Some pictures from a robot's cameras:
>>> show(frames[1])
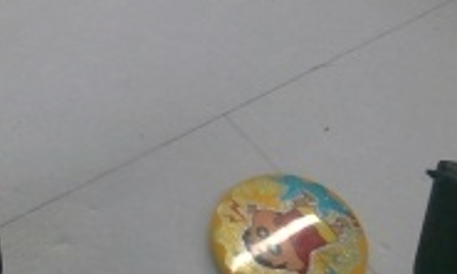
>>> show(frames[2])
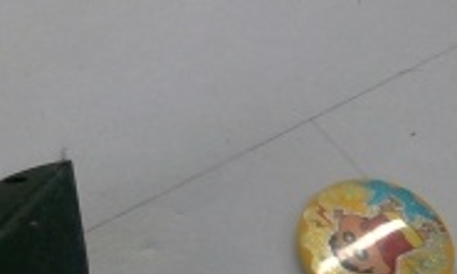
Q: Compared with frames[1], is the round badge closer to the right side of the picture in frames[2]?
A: yes
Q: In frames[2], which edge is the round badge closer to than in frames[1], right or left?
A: right
